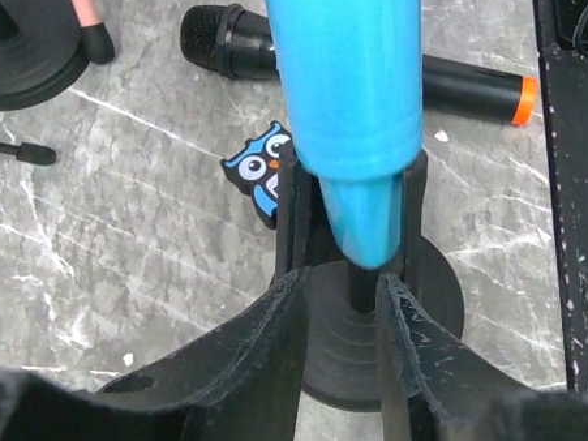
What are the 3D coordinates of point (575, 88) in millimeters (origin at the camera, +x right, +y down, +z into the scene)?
(204, -96, 385)

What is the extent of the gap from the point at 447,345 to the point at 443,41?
369 mm

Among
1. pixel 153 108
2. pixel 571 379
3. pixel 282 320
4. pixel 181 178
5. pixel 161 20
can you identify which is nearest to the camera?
pixel 282 320

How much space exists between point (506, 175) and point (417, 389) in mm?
322

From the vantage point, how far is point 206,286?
354mm

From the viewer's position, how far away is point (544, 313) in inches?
12.79

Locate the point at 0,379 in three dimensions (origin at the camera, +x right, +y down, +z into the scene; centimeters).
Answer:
(-1.8, 1.0, 3.8)

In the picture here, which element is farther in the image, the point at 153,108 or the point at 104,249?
the point at 153,108

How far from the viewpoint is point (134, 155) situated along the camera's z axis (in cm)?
39.7

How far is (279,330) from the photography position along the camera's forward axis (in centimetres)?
11.7

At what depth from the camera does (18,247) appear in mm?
378

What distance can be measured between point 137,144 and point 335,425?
229mm

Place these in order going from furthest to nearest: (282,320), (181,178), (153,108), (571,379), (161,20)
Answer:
1. (161,20)
2. (153,108)
3. (181,178)
4. (571,379)
5. (282,320)

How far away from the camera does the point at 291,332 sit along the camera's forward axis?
13.4 cm

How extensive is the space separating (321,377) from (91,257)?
0.542ft

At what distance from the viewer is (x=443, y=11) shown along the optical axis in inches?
16.81

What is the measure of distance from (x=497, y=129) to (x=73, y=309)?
0.978 ft

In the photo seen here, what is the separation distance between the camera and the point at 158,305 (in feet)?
1.155

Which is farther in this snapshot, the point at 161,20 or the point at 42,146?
the point at 161,20

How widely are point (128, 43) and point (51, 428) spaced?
1.433ft

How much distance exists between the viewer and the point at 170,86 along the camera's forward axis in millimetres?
419

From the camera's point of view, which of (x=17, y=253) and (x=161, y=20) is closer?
(x=17, y=253)

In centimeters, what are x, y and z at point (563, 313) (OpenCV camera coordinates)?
(16.3, 5.7, 32.3)
